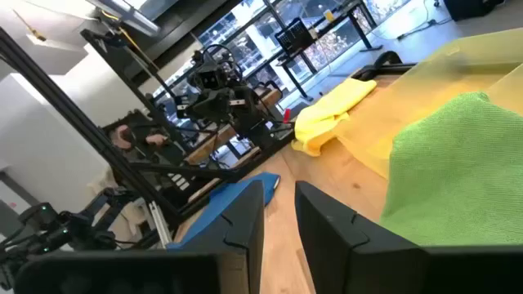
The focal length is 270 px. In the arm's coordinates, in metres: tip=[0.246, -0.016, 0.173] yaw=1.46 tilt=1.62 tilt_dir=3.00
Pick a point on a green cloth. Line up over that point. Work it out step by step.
Green cloth: at (454, 204)
Going straight down, the gripper lands: below the image
Error right in the image ≈ 0.101 m
Error up in the image ≈ 0.144 m
Image right, in the arm's axes = (cos(yaw), sin(yaw)) = (cos(1.46), sin(1.46)) = (0.111, 0.994)
Image up, in the arm's axes = (-sin(yaw), cos(yaw)) = (-0.994, 0.111)
Move = error right * image right + error up * image up = 0.101 * (0.111, 0.994) + 0.144 * (-0.994, 0.111) = (-0.132, 0.116) m
New position = tip + move = (0.246, -0.016) + (-0.132, 0.116) = (0.114, 0.100) m
Length of the move = sqrt((-0.132)^2 + 0.116^2) = 0.176 m
Lined up already (within 0.02 m)? 0.176 >= 0.02, so no
